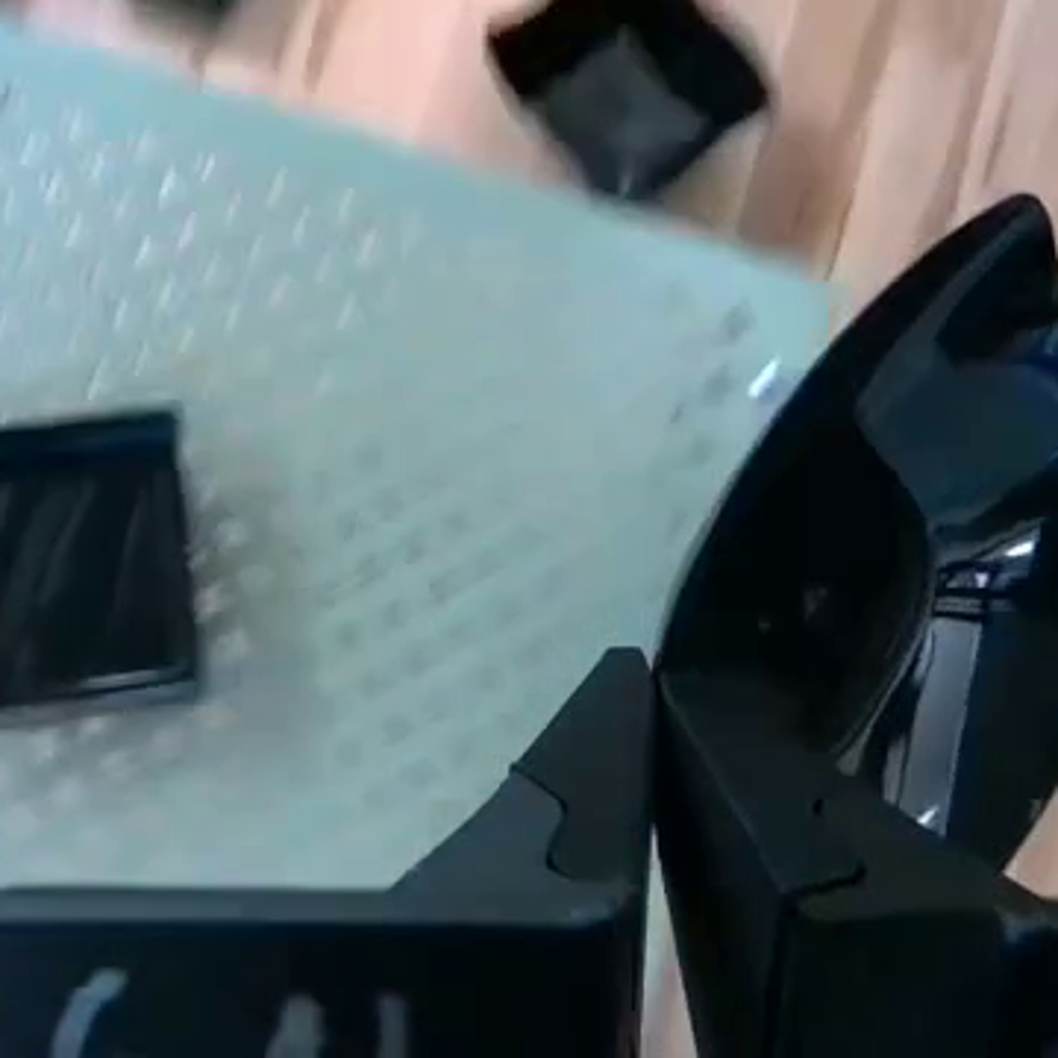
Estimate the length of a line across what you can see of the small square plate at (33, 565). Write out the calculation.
Actual span: about 5.9 cm
Edge pixels: (20, 427), (49, 711)
Span in pixels = sqrt((49 - 20)^2 + (711 - 427)^2) = 285 px
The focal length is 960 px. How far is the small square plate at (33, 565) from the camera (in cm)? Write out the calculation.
Depth = focal length * actual span / span in pixels = 960 * 5.9 / 285 = 19.9 cm
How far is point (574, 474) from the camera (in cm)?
21.8
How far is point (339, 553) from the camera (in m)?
0.211
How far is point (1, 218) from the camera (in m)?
0.213
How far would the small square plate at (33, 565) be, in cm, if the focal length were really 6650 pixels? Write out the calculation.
Depth = focal length * actual span / span in pixels = 6650 * 5.9 / 285 = 137.7 cm
